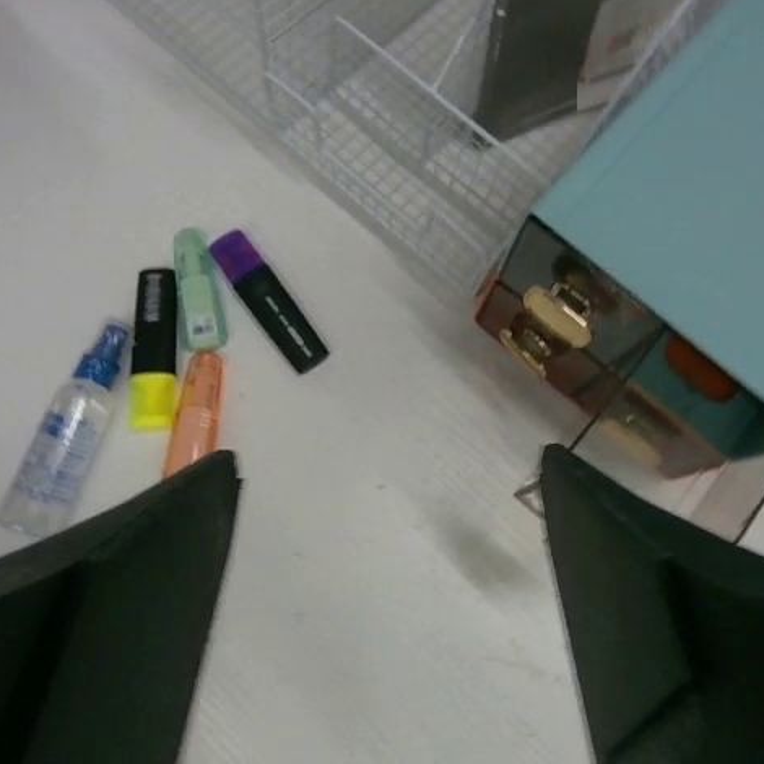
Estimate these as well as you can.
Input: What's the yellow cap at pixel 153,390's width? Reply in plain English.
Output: It's about 2.6 centimetres across.
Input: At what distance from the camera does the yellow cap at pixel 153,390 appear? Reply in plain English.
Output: Depth: 38.6 centimetres.
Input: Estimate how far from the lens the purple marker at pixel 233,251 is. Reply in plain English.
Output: I'd say 41.4 centimetres.
